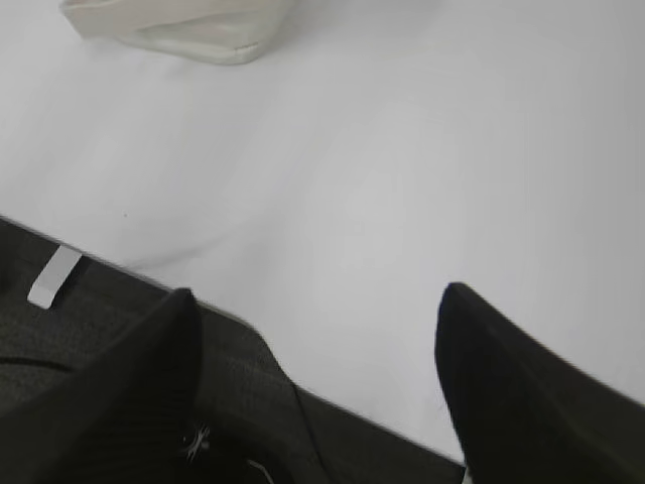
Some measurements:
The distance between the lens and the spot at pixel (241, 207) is 32.8 cm.
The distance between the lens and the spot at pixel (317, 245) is 31.4 cm.
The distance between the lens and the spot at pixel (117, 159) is 35.0 cm.
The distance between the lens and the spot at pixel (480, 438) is 9.4 cm.
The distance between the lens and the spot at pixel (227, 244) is 31.8 cm.
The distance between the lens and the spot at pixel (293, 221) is 32.1 cm.
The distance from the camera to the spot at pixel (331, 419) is 85.8 cm.
